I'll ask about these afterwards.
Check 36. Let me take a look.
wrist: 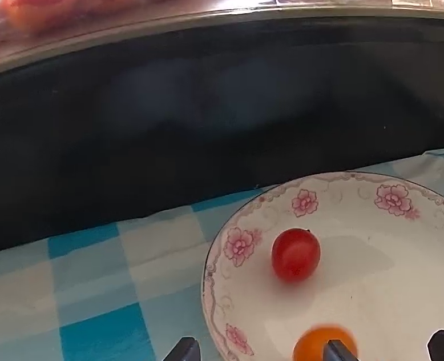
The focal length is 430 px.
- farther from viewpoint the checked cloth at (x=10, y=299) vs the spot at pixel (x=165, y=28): The checked cloth at (x=10, y=299).
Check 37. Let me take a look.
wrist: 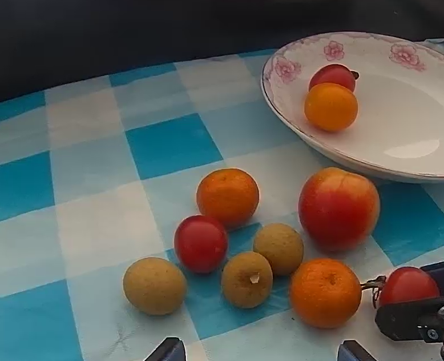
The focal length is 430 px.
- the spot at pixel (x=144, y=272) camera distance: 7 inches.
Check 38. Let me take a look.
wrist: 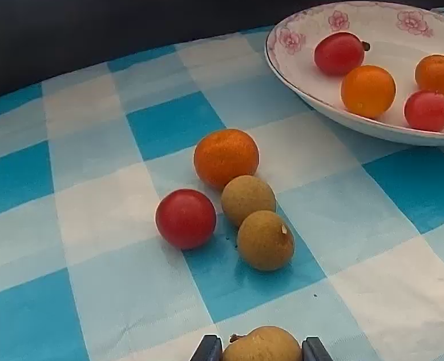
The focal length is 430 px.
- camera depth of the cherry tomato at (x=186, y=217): 7 inches.
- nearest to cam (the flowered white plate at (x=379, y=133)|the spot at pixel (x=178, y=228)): The spot at pixel (x=178, y=228).
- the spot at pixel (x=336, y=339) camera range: 6 inches.
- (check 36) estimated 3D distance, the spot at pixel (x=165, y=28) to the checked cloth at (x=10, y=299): 8 inches.
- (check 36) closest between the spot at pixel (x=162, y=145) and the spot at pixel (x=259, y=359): The spot at pixel (x=259, y=359).
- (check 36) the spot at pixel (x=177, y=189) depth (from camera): 12 inches.
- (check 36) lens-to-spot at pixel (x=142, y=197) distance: 12 inches.
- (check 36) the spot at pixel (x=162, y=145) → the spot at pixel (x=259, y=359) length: 6 inches.
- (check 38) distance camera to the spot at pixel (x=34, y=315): 7 inches.
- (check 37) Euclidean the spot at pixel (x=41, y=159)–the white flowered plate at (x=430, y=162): 10 inches.
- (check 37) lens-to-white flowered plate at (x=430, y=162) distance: 10 inches.
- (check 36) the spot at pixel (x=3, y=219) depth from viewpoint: 11 inches.
